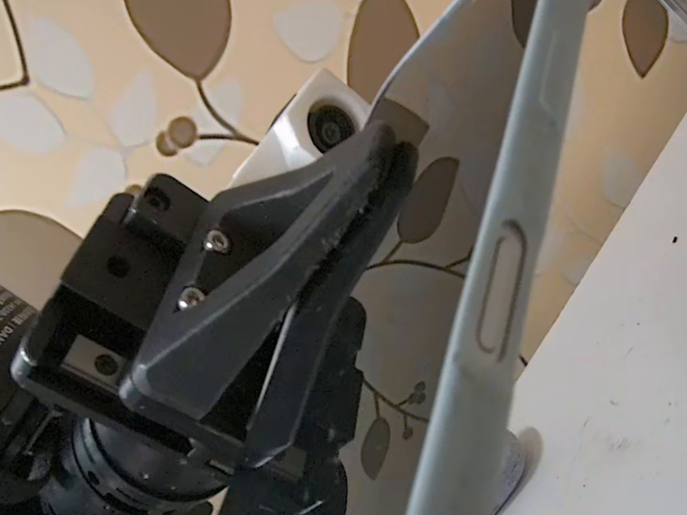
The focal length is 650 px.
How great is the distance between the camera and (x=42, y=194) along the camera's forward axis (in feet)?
2.193

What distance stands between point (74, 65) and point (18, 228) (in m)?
0.154

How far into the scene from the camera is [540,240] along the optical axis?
0.093 meters

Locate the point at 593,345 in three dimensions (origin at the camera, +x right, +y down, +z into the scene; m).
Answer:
(0.229, 0.076, 0.568)

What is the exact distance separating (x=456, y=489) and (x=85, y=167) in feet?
2.161

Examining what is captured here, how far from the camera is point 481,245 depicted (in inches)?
3.55

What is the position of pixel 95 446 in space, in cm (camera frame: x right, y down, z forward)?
(-8.5, 6.3, 23.0)

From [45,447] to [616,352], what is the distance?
44.3 cm

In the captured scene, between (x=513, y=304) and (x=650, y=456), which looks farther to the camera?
(x=650, y=456)

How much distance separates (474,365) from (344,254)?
9.4 cm

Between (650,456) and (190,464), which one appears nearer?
(190,464)

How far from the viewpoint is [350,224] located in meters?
0.173

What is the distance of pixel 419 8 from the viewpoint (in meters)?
0.708

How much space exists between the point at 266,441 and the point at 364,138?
0.283 ft

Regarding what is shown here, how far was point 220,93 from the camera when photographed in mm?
685

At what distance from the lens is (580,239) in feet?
2.427

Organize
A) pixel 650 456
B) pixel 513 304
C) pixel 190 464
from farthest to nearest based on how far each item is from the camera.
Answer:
1. pixel 650 456
2. pixel 190 464
3. pixel 513 304

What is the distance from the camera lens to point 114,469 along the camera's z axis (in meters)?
0.232

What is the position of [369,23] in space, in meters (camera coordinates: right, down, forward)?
(0.032, -0.215, 0.701)

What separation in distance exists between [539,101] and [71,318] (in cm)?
15.1

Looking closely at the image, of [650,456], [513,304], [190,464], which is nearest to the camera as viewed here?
[513,304]

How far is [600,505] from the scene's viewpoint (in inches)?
17.12

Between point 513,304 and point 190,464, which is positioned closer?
point 513,304
